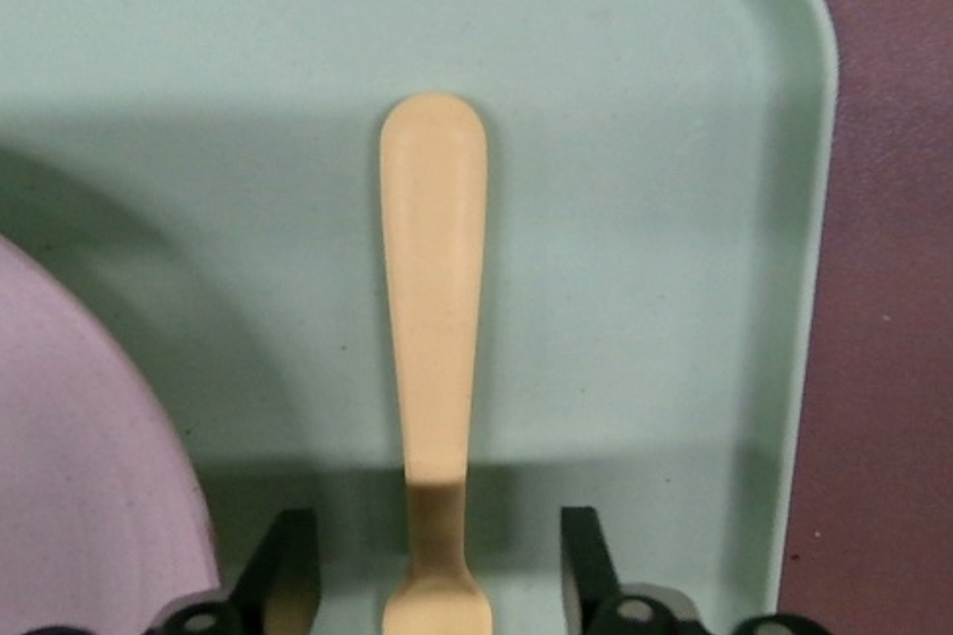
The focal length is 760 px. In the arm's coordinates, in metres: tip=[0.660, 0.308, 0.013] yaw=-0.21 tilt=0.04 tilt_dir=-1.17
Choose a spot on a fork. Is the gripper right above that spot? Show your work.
Fork: at (433, 144)
Going straight down, the gripper lands at: (438, 539)
Error right in the picture ≈ 0.000 m
Error up in the picture ≈ 0.085 m
Picture right, in the arm's axes = (cos(yaw), sin(yaw)) = (cos(-0.21), sin(-0.21)) = (0.978, -0.208)
Picture up, in the arm's axes = (-sin(yaw), cos(yaw)) = (0.208, 0.978)
Move = error right · picture right + error up · picture up = 0.000 · (0.978, -0.208) + 0.085 · (0.208, 0.978) = (0.018, 0.083) m
Goal = tip + move = (0.660, 0.308) + (0.018, 0.083) = (0.678, 0.391) m
Distance to move = √(0.018² + 0.083²) = 0.085 m
Lined up (within 0.02 m)? 0.085 ≥ 0.02, so no
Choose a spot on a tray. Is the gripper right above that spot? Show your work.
Tray: at (144, 67)
Going straight down, the gripper lands at: (438, 539)
Error right in the picture ≈ -0.059 m
Error up in the picture ≈ 0.102 m
Picture right, in the arm's axes = (cos(yaw), sin(yaw)) = (cos(-0.21), sin(-0.21)) = (0.978, -0.208)
Picture up, in the arm's axes = (-sin(yaw), cos(yaw)) = (0.208, 0.978)
Move = error right · picture right + error up · picture up = -0.059 · (0.978, -0.208) + 0.102 · (0.208, 0.978) = (-0.036, 0.112) m
Goal = tip + move = (0.660, 0.308) + (-0.036, 0.112) = (0.624, 0.420) m
Distance to move = √((-0.036)² + 0.112²) = 0.118 m
Lined up (within 0.02 m)? 0.118 ≥ 0.02, so no
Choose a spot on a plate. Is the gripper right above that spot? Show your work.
Plate: at (26, 490)
Going straight down, the gripper lands at: (438, 539)
Error right in the picture ≈ -0.090 m
Error up in the picture ≈ 0.011 m
Picture right, in the arm's axes = (cos(yaw), sin(yaw)) = (cos(-0.21), sin(-0.21)) = (0.978, -0.208)
Picture up, in the arm's axes = (-sin(yaw), cos(yaw)) = (0.208, 0.978)
Move = error right · picture right + error up · picture up = -0.090 · (0.978, -0.208) + 0.011 · (0.208, 0.978) = (-0.086, 0.029) m
Goal = tip + move = (0.660, 0.308) + (-0.086, 0.029) = (0.574, 0.337) m
Distance to move = √((-0.086)² + 0.029²) = 0.091 m
Lined up (within 0.02 m)? 0.091 ≥ 0.02, so no
